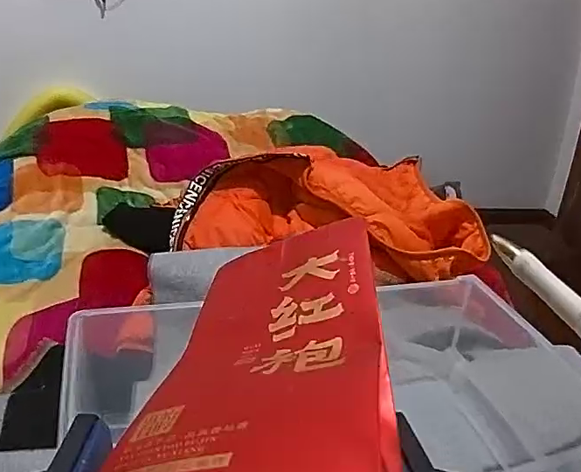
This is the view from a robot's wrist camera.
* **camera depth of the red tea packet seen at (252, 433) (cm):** 9
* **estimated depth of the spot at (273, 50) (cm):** 175
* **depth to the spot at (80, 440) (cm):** 10
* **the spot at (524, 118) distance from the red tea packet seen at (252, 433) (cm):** 244
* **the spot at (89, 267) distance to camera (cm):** 61
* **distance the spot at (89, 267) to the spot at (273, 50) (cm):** 134
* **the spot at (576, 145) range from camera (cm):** 227
